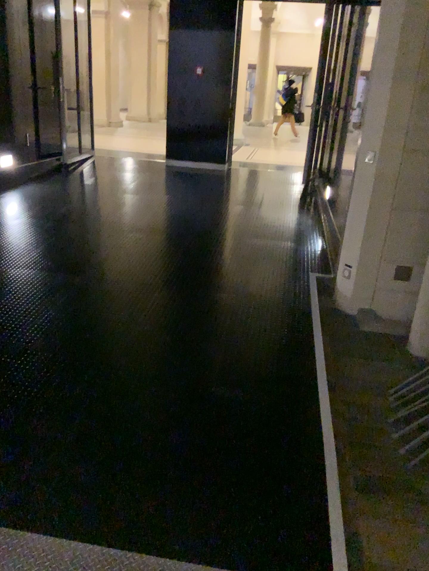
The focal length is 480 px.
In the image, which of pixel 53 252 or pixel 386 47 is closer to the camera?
pixel 386 47

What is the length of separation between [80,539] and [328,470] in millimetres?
1037

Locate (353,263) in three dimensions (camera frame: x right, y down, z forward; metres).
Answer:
(1.06, -0.12, 3.60)

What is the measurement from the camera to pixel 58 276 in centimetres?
372

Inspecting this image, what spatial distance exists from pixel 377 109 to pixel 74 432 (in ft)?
9.33

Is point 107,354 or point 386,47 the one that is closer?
point 107,354

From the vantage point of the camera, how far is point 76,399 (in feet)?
7.83

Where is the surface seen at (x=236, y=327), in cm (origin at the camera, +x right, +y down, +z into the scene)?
(15, 32, 314)

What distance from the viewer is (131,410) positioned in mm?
2334

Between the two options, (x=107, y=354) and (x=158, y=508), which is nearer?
(x=158, y=508)

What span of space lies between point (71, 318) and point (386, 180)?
2.37 meters

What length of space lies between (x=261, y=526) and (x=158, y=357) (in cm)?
121

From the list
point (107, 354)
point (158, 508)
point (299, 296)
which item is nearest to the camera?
point (158, 508)

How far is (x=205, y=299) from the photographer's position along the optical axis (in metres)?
3.50

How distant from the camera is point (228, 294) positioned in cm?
361

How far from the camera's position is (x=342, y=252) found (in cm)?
372

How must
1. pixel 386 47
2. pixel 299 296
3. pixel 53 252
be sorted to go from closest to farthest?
pixel 386 47 → pixel 299 296 → pixel 53 252

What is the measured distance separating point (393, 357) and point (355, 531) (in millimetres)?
1526

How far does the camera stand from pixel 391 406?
258 cm

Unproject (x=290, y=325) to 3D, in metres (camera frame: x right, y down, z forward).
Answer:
(0.52, 0.32, 3.23)

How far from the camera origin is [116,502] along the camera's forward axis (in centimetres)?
183

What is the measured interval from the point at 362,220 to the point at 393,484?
197cm

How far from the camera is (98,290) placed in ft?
11.5
